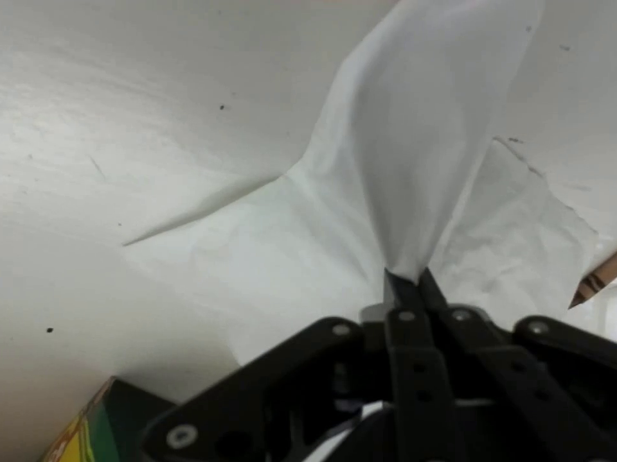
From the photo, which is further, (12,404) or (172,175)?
(12,404)

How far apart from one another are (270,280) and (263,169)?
50 millimetres

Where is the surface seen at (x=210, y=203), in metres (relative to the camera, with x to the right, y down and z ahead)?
(-0.039, -0.011, 0.190)

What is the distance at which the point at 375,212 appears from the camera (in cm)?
15.9

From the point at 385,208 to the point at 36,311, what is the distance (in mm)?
152

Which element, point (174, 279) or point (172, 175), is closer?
point (172, 175)

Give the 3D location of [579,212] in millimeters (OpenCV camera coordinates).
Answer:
(128, -9, 219)

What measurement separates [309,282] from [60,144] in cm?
10.9

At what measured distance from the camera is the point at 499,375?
9.4 centimetres

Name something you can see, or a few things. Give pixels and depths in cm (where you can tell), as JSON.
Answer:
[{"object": "pale counter", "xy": [7, 269], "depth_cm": 19.0}, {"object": "white napkin", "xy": [424, 122]}]

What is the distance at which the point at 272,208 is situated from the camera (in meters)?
0.191

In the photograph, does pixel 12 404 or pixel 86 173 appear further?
pixel 12 404

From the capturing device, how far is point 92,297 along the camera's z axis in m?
0.202

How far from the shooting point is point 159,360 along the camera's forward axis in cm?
22.4

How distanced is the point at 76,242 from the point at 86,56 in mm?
72

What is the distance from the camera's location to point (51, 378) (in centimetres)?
21.9

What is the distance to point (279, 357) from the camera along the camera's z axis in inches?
4.27

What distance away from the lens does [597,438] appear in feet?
0.242
